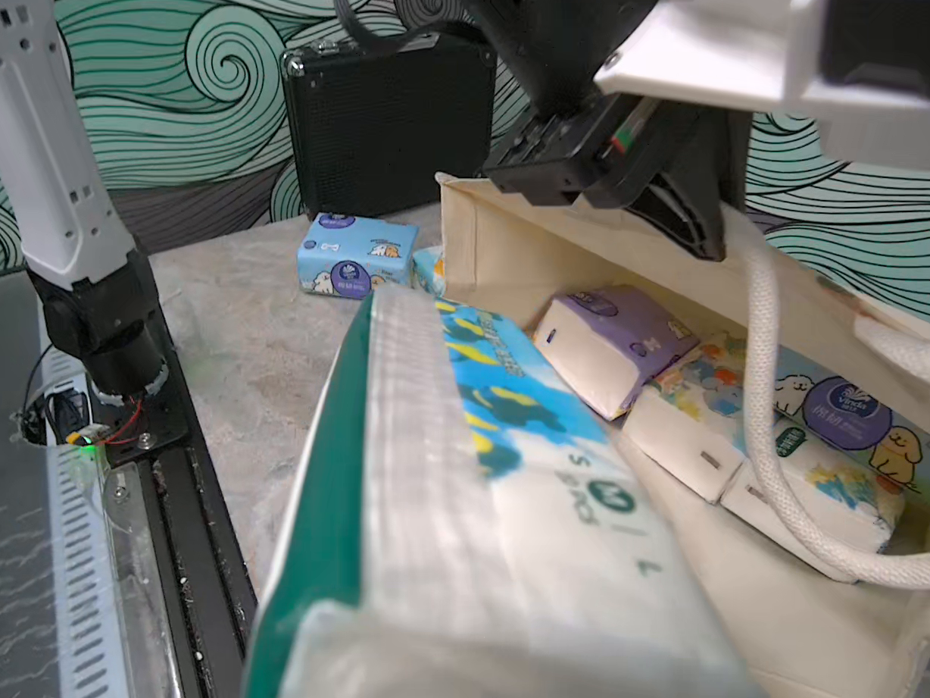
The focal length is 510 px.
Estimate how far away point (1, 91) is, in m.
0.300
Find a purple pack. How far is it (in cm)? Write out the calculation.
Position in the image: (610, 349)
Endpoints: (567, 293), (650, 379)
Apparent size = sqrt((650 - 567)**2 + (379 - 293)**2) = 120 px
Real size ~ 7.7 cm
Distance from the camera = focal length * real size / apparent size = 510 * 7.7 / 120 = 32.7 cm
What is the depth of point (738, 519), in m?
0.289
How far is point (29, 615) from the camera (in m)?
0.371
